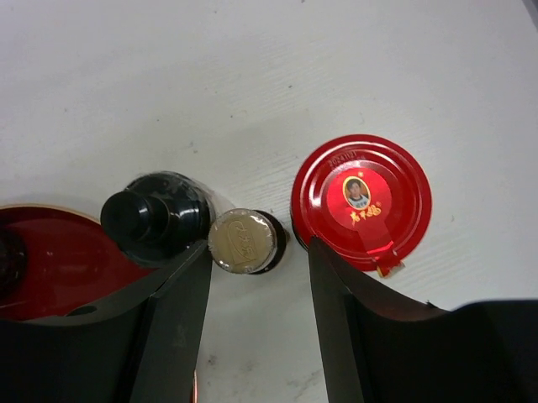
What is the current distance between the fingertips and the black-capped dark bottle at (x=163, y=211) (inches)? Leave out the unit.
2
